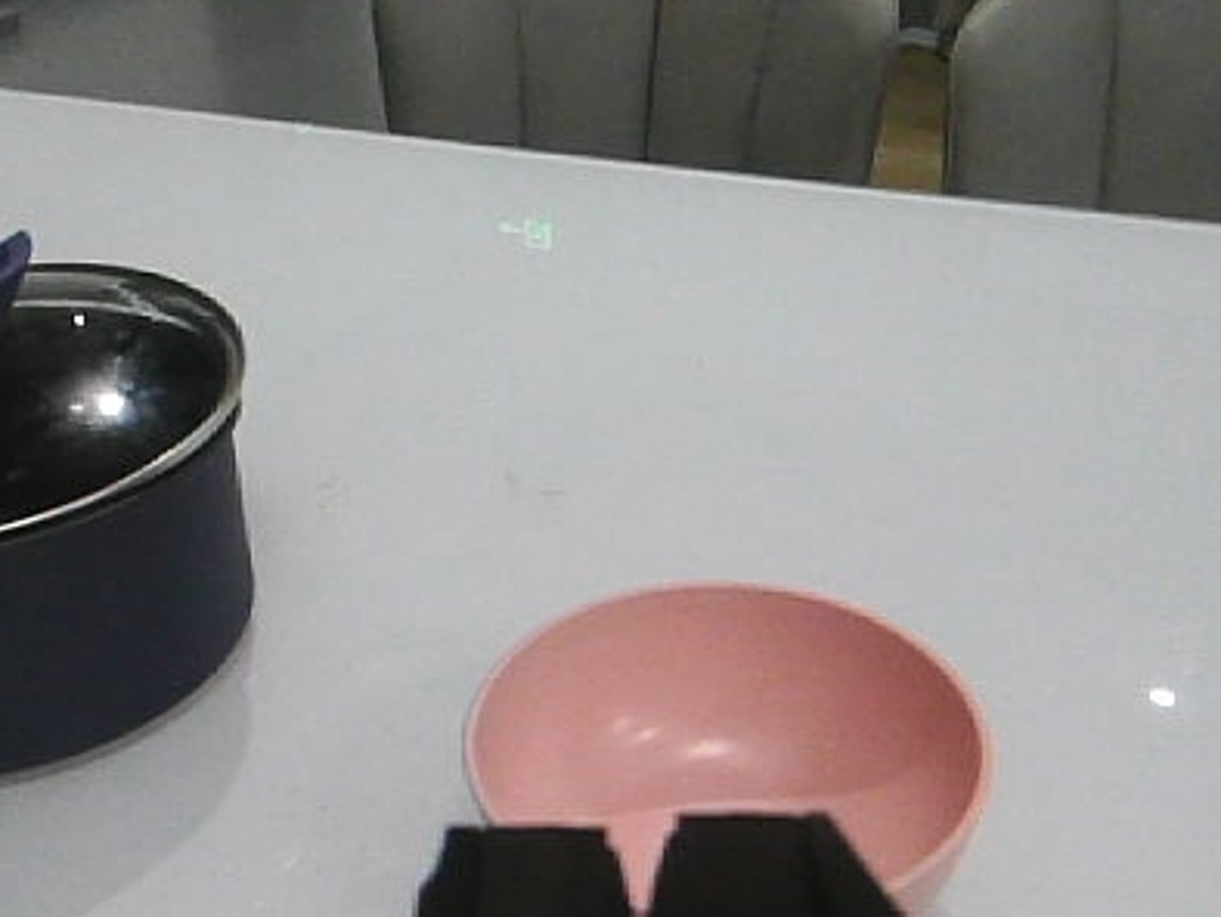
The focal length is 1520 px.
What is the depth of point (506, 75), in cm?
144.7
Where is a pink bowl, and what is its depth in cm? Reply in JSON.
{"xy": [670, 701], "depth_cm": 45.3}
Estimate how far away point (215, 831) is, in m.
0.444
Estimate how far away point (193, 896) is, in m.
0.422
